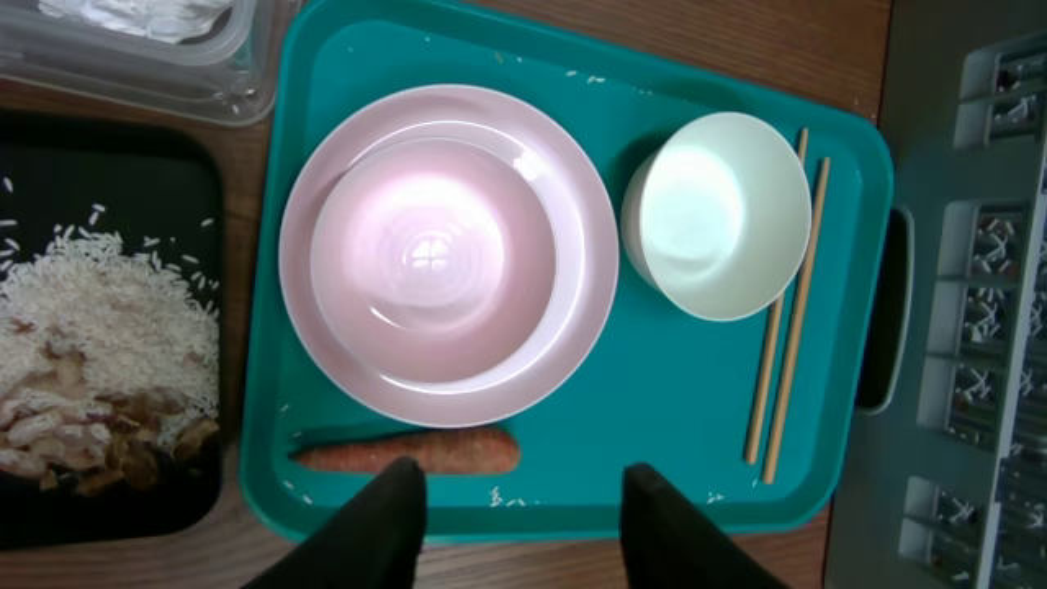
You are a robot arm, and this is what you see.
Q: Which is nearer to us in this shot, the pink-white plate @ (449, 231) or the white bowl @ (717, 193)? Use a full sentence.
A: Between the pink-white plate @ (449, 231) and the white bowl @ (717, 193), the lens is nearest to the pink-white plate.
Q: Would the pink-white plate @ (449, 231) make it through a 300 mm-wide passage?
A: Yes.
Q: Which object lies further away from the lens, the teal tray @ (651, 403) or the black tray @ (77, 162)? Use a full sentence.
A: As for the teal tray @ (651, 403) and the black tray @ (77, 162), the farther away is the teal tray.
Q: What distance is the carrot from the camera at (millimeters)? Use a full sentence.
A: The depth of the carrot is 301 mm.
